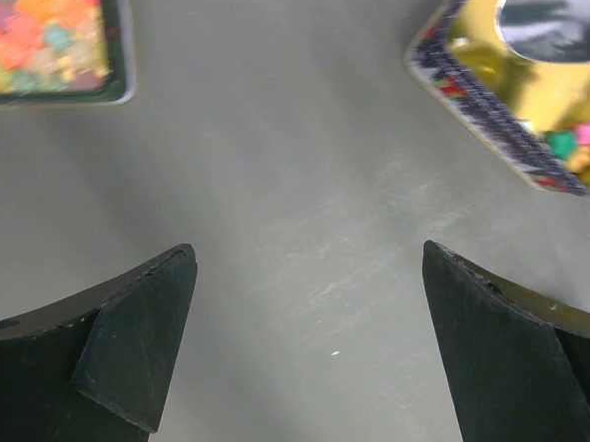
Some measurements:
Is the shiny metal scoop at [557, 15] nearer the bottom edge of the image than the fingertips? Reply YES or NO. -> NO.
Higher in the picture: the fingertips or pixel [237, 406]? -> The fingertips.
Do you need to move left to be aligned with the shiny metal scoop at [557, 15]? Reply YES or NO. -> NO.
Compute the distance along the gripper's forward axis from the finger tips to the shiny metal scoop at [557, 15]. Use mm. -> ~203 mm.
